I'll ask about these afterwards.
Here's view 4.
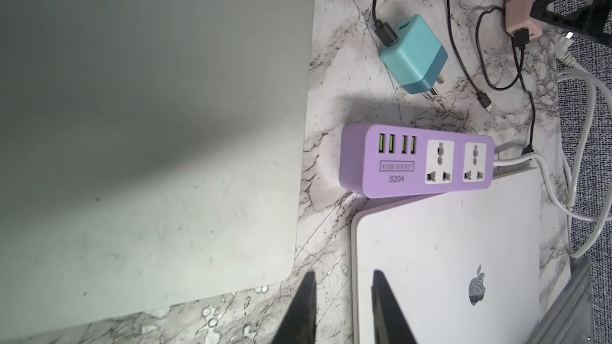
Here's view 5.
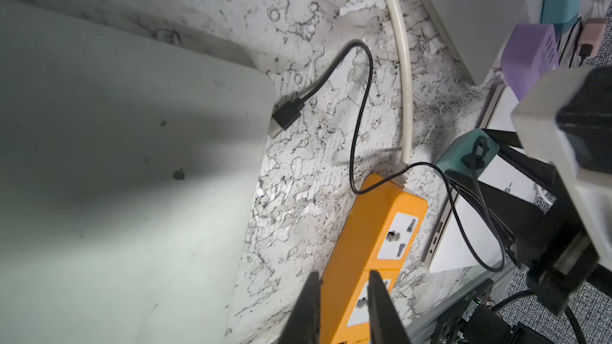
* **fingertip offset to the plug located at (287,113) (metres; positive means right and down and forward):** -0.026, -0.038, 0.062
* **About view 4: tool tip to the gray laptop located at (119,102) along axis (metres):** 0.050
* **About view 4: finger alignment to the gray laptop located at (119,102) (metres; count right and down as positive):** -0.100, -0.048
